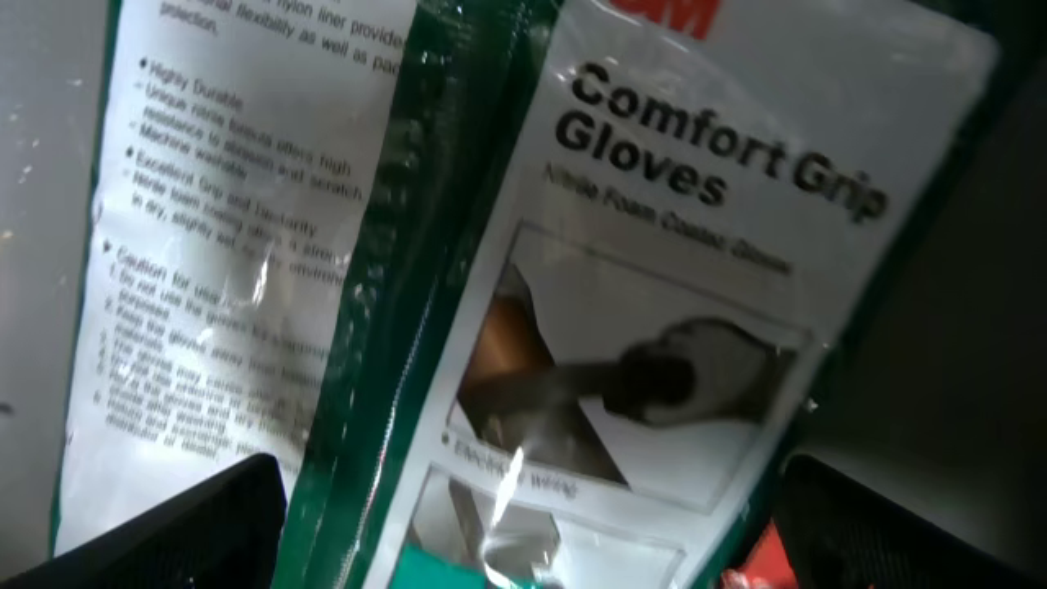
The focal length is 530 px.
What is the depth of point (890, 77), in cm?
7.8
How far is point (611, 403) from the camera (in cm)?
9.4
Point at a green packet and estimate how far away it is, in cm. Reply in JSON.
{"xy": [732, 154], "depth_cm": 8.1}
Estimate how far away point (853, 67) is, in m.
0.077
